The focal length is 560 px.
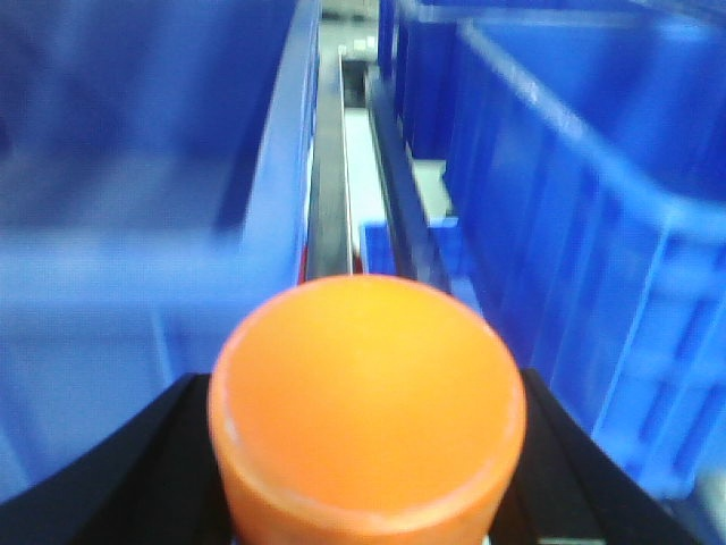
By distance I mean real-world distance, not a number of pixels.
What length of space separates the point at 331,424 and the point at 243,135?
52.1cm

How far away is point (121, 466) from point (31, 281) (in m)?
0.099

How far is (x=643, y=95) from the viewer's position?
59.2 centimetres

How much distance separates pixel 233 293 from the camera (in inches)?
6.12

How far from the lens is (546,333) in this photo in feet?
1.057

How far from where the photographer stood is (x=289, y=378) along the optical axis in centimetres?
7.9

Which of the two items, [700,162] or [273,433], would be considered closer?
[273,433]

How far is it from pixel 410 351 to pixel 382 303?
11mm

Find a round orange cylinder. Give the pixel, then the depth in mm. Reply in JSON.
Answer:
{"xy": [365, 414], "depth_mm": 75}

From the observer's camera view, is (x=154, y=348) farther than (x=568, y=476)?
Yes

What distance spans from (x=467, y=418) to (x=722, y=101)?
2.191 ft

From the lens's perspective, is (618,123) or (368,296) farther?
(618,123)

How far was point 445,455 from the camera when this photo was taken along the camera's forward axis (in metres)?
0.071

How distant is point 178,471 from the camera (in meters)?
0.079

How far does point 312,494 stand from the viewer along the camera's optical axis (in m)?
0.067

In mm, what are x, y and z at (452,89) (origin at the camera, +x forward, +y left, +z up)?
(590, -109, 165)

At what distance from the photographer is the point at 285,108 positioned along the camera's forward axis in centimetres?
25.4

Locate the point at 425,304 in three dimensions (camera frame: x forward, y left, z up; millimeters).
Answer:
(92, -13, -10)
